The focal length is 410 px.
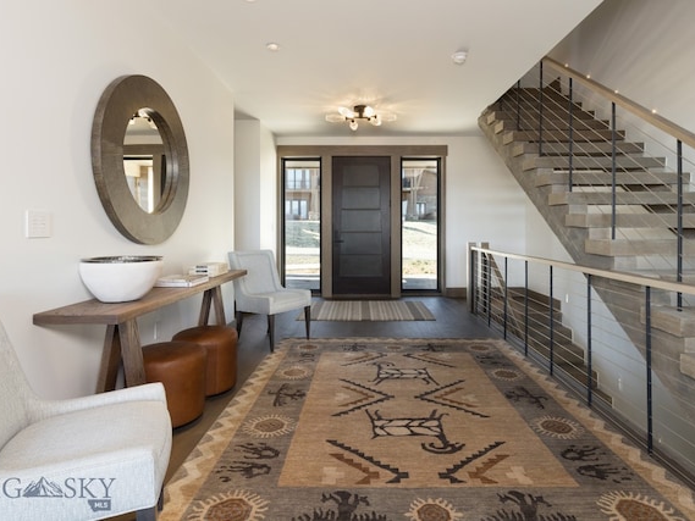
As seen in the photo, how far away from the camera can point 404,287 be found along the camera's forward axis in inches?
265

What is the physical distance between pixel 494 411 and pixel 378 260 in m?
4.23

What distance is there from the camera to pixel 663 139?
11.8ft

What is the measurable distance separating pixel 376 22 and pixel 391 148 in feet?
11.5

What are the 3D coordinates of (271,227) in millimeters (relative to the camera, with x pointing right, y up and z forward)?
(-1123, 491, 6110)

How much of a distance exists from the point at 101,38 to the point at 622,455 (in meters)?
3.33

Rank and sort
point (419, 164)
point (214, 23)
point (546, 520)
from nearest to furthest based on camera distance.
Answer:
1. point (546, 520)
2. point (214, 23)
3. point (419, 164)

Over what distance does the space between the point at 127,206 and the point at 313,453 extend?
170cm

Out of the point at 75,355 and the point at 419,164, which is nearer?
the point at 75,355

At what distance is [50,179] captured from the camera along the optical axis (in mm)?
1871

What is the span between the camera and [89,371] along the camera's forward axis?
2165mm

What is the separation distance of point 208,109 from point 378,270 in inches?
142

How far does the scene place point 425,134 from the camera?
245 inches

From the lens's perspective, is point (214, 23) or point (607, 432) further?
point (214, 23)

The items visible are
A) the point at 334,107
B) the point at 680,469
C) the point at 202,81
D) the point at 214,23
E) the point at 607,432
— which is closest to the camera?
the point at 680,469

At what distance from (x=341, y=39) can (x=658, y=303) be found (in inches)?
111

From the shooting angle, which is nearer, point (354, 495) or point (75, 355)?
point (354, 495)

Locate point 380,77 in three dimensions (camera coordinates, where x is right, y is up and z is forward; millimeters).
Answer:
(321, 1764, 3921)

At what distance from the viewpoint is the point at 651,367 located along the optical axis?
2109 mm

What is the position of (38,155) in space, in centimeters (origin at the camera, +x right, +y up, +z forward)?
(-134, 45, 180)

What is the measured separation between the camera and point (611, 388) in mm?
4164

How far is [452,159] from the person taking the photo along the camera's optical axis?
6330 mm

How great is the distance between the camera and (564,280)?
5355 millimetres
